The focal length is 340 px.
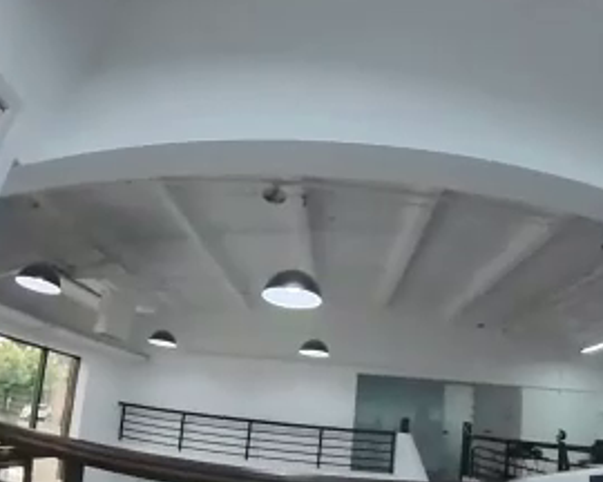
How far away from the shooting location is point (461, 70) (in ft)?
4.89

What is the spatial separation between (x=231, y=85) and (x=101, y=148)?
1.966 ft

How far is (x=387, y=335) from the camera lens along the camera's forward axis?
6.28 meters

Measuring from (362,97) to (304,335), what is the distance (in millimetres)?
5482

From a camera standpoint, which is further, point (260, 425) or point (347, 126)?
point (260, 425)

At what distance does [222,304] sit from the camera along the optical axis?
641.0 cm

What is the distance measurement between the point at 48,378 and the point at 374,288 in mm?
5919

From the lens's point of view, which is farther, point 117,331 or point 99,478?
point 99,478

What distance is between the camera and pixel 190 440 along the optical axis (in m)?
5.54

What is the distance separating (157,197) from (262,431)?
451.9cm

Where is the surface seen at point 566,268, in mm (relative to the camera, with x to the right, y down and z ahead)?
(3794, 161, 4131)

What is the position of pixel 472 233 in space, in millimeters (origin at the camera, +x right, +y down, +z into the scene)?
(2196, -194, 4178)

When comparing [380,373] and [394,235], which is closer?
[394,235]

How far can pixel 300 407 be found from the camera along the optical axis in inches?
226.98

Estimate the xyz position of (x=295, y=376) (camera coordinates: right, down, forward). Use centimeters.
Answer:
(-13.3, 254.5, 605.1)

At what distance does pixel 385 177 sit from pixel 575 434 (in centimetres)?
785.8

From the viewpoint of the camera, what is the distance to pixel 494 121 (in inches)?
51.64

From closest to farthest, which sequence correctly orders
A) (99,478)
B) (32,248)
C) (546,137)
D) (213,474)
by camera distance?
(213,474)
(546,137)
(32,248)
(99,478)

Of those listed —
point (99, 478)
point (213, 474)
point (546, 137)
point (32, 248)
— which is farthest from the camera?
point (99, 478)

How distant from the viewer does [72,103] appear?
162.3cm

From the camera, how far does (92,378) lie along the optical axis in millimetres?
5282

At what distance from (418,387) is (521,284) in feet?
9.40

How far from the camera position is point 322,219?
14.631ft
